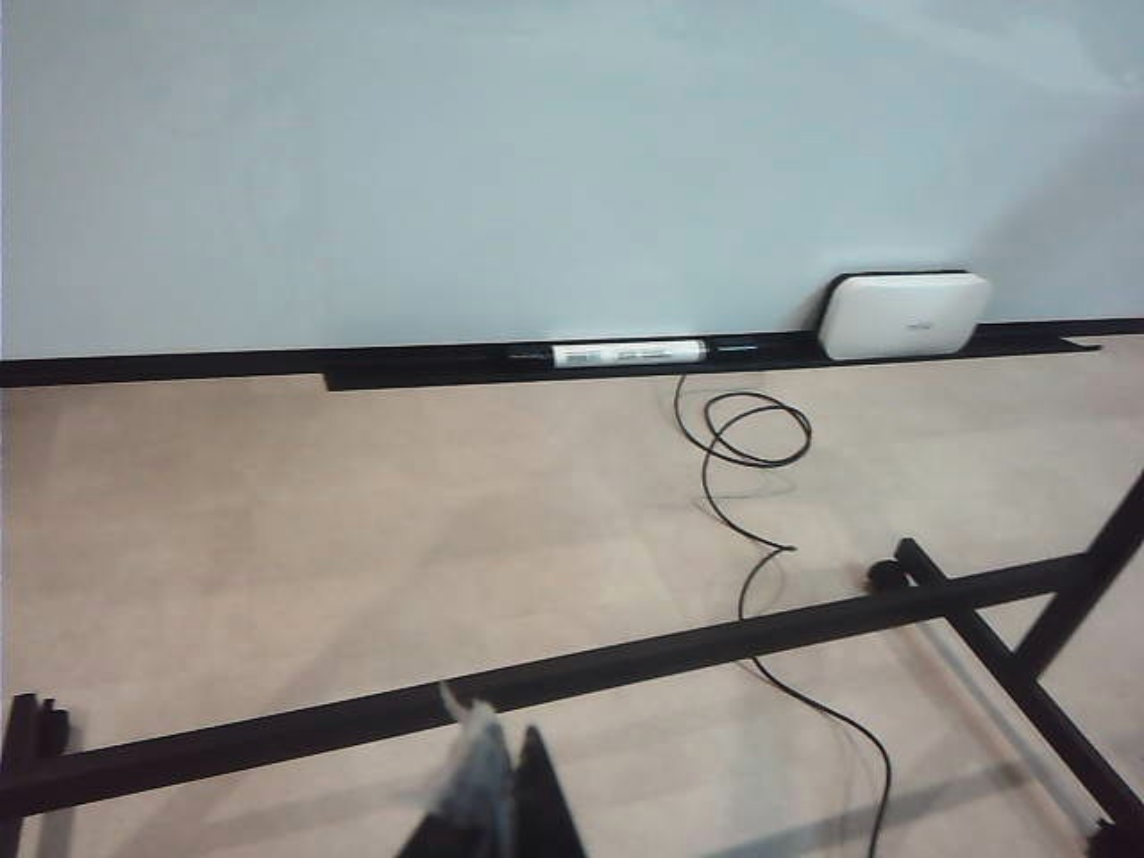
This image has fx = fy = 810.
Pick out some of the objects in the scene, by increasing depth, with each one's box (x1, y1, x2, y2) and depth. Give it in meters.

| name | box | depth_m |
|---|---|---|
| whiteboard marker | [552, 340, 708, 368] | 0.541 |
| white plastic box | [819, 272, 992, 361] | 0.568 |

